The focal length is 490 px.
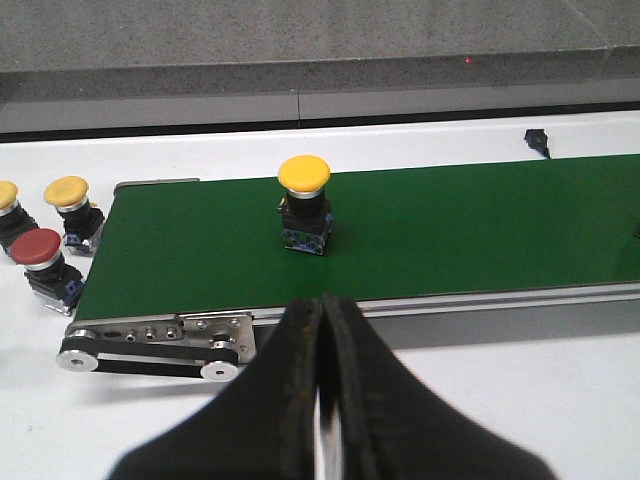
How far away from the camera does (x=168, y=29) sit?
25.17 inches

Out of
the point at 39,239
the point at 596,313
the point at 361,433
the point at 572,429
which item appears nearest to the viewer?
the point at 361,433

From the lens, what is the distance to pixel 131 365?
1.187 ft

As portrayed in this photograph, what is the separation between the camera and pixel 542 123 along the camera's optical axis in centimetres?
64.0

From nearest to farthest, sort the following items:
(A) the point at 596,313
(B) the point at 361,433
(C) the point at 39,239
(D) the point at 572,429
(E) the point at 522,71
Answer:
(B) the point at 361,433 → (D) the point at 572,429 → (C) the point at 39,239 → (A) the point at 596,313 → (E) the point at 522,71

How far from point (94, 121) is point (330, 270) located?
1.364ft

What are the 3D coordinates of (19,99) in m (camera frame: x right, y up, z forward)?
(-0.362, 0.142, 0.594)

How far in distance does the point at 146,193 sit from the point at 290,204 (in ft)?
0.538

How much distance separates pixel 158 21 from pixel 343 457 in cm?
69.0

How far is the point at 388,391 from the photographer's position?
7.6 centimetres

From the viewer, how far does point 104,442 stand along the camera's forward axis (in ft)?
1.181

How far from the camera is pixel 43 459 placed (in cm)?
35.2

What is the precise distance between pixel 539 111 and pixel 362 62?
0.836 feet

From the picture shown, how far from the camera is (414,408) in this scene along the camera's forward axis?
7.1 centimetres

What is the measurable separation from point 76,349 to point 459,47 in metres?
0.514

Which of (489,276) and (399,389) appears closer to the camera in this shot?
(399,389)

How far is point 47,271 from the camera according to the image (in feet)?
1.331

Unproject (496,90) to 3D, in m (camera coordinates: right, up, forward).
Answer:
(0.223, 0.161, 0.625)

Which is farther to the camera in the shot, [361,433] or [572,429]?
[572,429]

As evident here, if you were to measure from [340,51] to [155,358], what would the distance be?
16.14 inches

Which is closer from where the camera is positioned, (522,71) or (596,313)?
(596,313)

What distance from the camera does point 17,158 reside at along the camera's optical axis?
60.6 cm

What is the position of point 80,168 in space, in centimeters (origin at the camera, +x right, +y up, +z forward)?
(-28.8, 5.9, 59.1)
